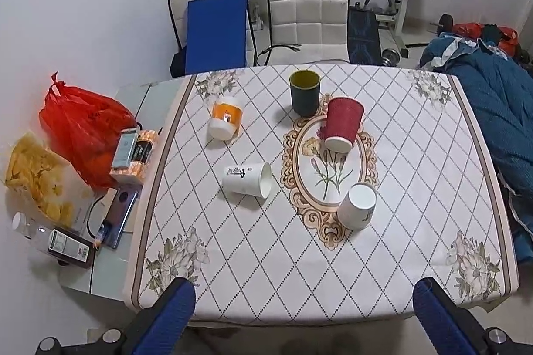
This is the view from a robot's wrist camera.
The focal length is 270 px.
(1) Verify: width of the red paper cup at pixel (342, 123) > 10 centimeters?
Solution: Nope
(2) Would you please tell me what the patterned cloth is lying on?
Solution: The patterned cloth is lying on the table.
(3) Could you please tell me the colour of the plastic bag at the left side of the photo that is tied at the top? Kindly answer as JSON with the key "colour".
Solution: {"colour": "red"}
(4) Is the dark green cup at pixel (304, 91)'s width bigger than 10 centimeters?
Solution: Nope
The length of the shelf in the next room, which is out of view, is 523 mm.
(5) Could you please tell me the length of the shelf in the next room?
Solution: The shelf in the next room is 523 mm long.
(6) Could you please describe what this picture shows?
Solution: The picture shows several cups, some upright and some tipped over, on a table with a patterned tablecloth, with bags and other items to the left and chairs and bedding behind.
